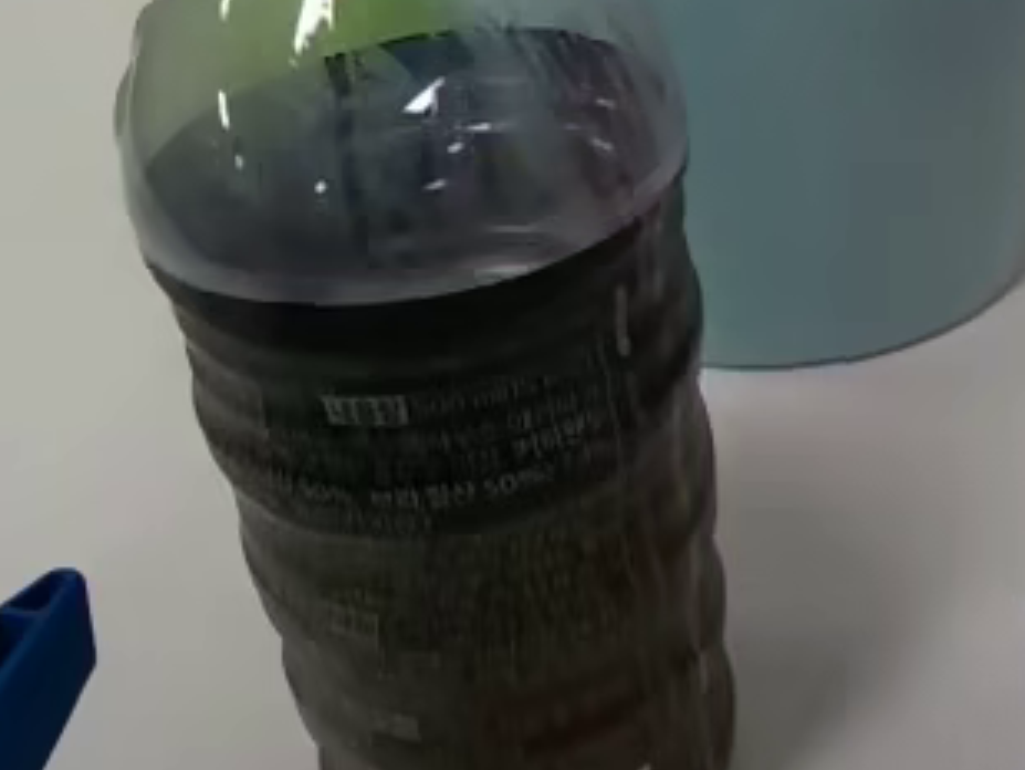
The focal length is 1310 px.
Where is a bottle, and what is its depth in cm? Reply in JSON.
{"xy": [416, 227], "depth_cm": 13.5}
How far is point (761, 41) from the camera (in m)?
0.262
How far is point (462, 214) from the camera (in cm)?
13.6
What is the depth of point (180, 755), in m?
0.231
